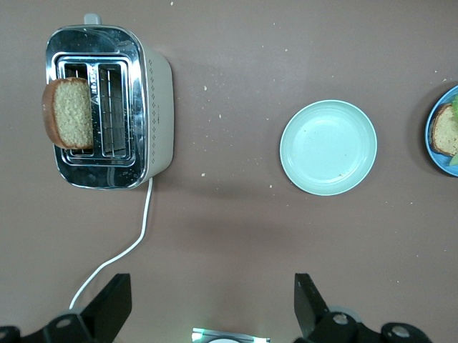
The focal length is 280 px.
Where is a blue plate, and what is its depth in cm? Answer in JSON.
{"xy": [328, 143], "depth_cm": 58.7}
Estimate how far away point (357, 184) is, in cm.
58.6
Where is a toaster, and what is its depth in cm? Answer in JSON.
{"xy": [127, 76], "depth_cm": 40.9}
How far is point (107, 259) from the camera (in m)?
0.672
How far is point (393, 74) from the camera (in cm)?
56.0
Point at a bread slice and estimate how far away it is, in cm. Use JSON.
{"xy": [67, 117], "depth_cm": 39.9}
